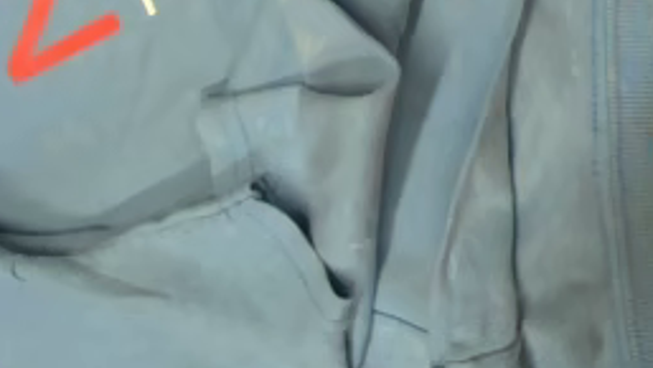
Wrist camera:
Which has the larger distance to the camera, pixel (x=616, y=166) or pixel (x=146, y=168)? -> pixel (x=146, y=168)
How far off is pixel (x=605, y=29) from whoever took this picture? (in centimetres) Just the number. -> 24.1
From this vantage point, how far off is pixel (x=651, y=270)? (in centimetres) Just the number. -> 25.5
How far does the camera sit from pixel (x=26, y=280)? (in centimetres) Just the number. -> 34.3
